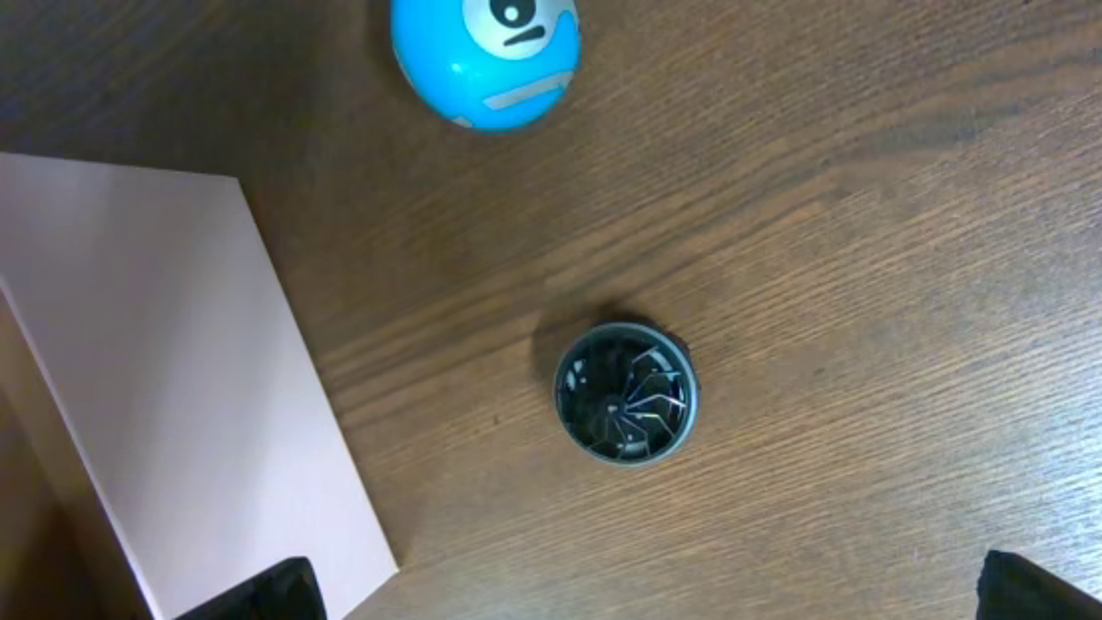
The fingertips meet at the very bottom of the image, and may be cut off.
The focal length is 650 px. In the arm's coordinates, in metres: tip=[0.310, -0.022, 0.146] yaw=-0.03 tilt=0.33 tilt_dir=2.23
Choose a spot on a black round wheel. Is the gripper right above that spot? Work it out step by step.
Black round wheel: at (626, 387)
Where the gripper would land: (724, 379)
Gap right in the picture ~ -0.032 m
Gap up in the picture ~ 0.000 m
Picture right, in the arm's axes = (cos(yaw), sin(yaw)) = (cos(-0.03), sin(-0.03)) = (1.000, -0.030)
Picture up, in the arm's axes = (-sin(yaw), cos(yaw)) = (0.030, 1.000)
Move = gap right * picture right + gap up * picture up = -0.032 * (1.000, -0.030) + 0.000 * (0.030, 1.000) = (-0.032, 0.001) m
New position = tip + move = (0.310, -0.022) + (-0.032, 0.001) = (0.278, -0.021) m
Length of the move = sqrt((-0.032)**2 + 0.001**2) = 0.032 m
Lined up (within 0.02 m)? 0.032 >= 0.02, so no
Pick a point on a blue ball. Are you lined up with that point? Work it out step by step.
Blue ball: at (489, 50)
Where the gripper would land: (724, 379)
Gap right in the picture ~ -0.066 m
Gap up in the picture ~ 0.106 m
Picture right, in the arm's axes = (cos(yaw), sin(yaw)) = (cos(-0.03), sin(-0.03)) = (1.000, -0.030)
Picture up, in the arm's axes = (-sin(yaw), cos(yaw)) = (0.030, 1.000)
Move = gap right * picture right + gap up * picture up = -0.066 * (1.000, -0.030) + 0.106 * (0.030, 1.000) = (-0.063, 0.108) m
New position = tip + move = (0.310, -0.022) + (-0.063, 0.108) = (0.247, 0.086) m
Length of the move = sqrt((-0.063)**2 + 0.108**2) = 0.125 m
Lined up (within 0.02 m)? 0.125 >= 0.02, so no
